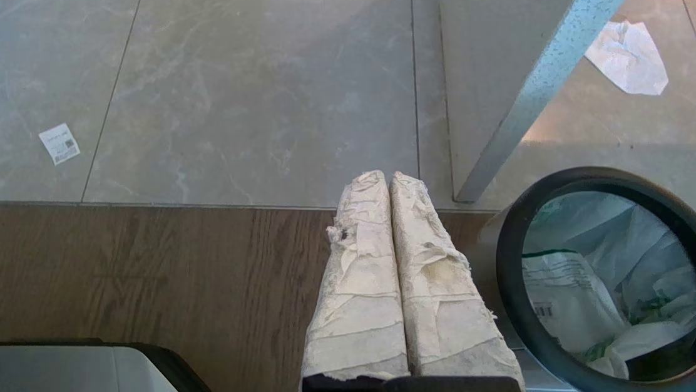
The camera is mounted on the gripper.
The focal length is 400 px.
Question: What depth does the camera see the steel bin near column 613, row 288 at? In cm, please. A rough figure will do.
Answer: 44 centimetres

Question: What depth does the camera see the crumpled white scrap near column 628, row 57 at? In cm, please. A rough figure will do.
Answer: 88 centimetres

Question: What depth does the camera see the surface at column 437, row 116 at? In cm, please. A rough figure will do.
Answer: 80 centimetres

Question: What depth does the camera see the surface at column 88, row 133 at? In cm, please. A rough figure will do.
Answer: 80 centimetres

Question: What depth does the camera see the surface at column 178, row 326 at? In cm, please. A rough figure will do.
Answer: 65 centimetres

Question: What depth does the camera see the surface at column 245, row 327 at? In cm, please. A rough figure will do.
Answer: 65 centimetres

